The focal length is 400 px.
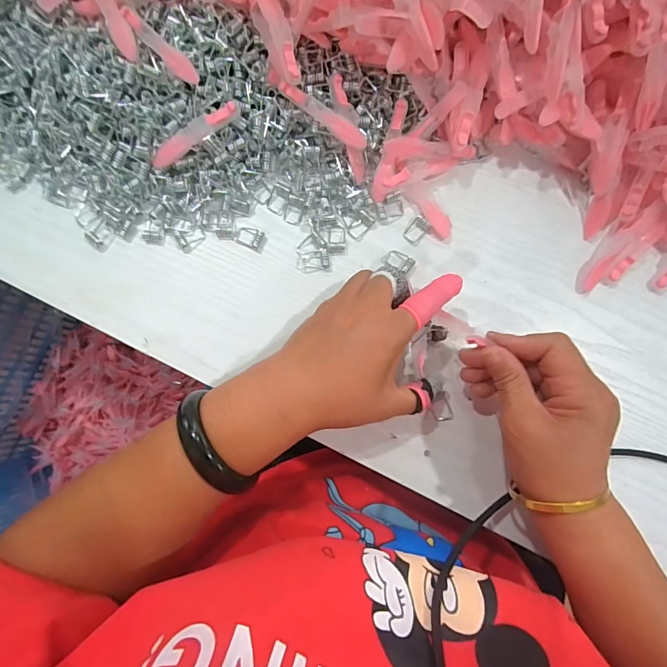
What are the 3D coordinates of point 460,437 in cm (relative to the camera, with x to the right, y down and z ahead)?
(9.6, 7.8, 30.2)

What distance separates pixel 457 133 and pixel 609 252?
0.15m

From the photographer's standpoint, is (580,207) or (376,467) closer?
(376,467)

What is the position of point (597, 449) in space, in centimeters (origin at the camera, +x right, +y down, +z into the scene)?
(14.7, 6.5, 22.2)

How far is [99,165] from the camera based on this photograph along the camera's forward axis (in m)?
0.32

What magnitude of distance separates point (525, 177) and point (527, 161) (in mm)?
14

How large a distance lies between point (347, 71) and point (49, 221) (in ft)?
0.88

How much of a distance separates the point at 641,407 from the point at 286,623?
29.4 centimetres

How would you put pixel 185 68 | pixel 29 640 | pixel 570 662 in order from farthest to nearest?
1. pixel 185 68
2. pixel 570 662
3. pixel 29 640

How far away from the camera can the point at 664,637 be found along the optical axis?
0.710 ft

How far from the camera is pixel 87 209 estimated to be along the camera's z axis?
1.068 ft

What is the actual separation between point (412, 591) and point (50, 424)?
0.96m

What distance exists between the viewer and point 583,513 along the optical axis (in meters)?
0.23

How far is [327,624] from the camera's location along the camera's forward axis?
18.7 centimetres

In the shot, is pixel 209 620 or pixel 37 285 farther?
pixel 37 285

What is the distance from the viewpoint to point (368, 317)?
0.25m

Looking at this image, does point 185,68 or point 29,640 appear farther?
point 185,68

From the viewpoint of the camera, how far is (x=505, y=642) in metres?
0.20

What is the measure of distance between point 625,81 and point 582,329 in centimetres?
18.1

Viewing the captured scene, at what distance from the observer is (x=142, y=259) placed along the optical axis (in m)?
0.32

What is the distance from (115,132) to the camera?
0.31 meters

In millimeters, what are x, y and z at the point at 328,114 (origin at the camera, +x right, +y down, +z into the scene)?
(-4, -167, 306)

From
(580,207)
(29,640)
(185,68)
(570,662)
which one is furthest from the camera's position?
(580,207)
